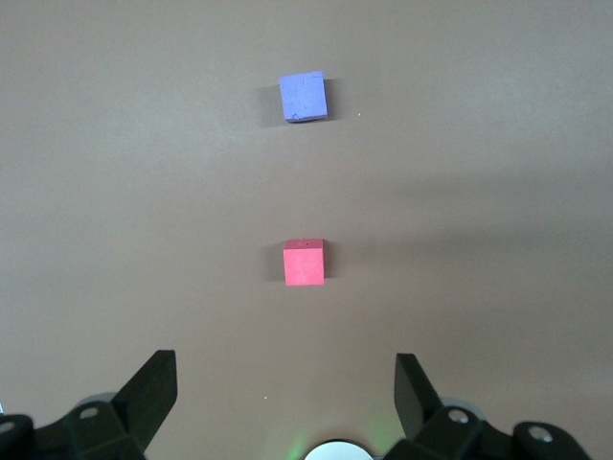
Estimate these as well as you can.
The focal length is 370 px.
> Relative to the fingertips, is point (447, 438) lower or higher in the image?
Lower.
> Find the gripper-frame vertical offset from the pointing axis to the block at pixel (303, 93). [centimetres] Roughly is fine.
23 cm up.
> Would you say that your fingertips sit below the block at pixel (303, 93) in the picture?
Yes.
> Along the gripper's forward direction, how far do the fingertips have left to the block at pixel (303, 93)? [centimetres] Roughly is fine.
About 38 cm.
